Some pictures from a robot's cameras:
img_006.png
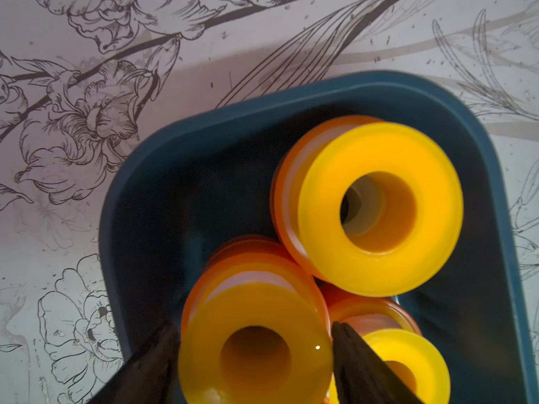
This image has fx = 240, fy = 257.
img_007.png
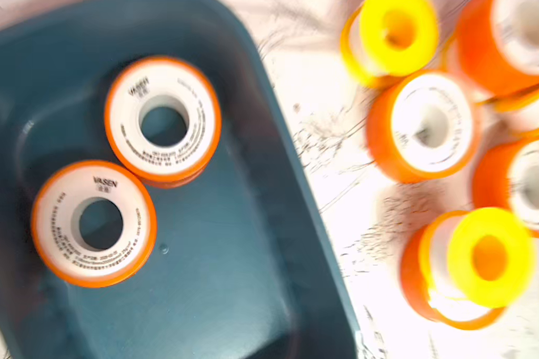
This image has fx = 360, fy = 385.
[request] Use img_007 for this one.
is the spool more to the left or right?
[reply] left
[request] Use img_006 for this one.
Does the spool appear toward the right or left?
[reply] right
